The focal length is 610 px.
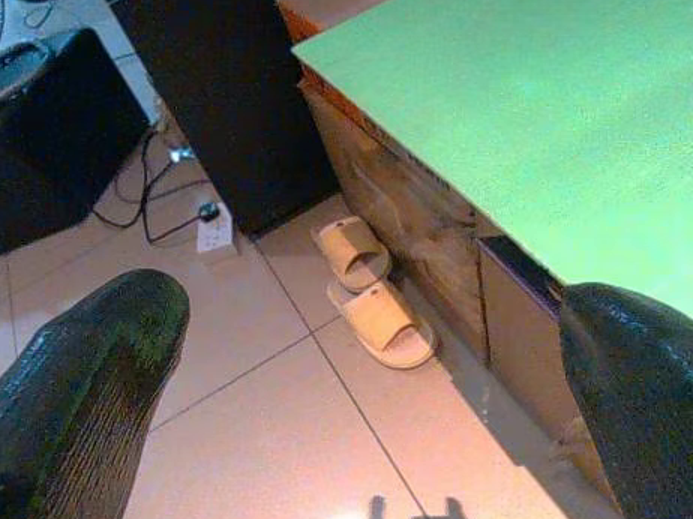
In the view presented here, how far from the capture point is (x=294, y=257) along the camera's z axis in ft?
3.87

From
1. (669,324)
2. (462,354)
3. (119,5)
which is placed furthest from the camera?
(462,354)

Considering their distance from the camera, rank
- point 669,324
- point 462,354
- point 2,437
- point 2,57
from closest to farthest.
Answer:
point 2,437 < point 669,324 < point 462,354 < point 2,57

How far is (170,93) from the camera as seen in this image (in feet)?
2.97

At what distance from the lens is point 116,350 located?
7.6 centimetres

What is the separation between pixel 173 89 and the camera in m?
0.90

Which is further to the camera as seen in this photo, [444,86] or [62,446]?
[444,86]

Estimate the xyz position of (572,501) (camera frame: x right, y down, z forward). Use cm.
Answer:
(28.8, 31.0, 79.5)

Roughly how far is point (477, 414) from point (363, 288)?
27.7 cm

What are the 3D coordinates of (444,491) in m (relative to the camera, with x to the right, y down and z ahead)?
(0.134, 0.316, 0.840)

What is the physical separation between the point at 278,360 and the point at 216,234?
0.33m

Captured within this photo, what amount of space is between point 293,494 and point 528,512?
32.3 centimetres

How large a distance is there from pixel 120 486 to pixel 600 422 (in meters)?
0.07

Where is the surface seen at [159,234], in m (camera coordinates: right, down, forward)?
(-0.406, -0.052, 1.312)

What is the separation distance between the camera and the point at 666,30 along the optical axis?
0.45 m

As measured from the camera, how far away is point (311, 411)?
0.96 m

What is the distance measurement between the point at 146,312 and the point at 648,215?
0.32 metres

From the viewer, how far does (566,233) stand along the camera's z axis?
348 millimetres

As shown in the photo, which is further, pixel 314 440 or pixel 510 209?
pixel 314 440

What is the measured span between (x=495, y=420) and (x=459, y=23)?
575mm

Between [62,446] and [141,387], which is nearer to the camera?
[62,446]

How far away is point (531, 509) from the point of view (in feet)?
2.62

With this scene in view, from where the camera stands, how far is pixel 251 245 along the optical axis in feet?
4.01
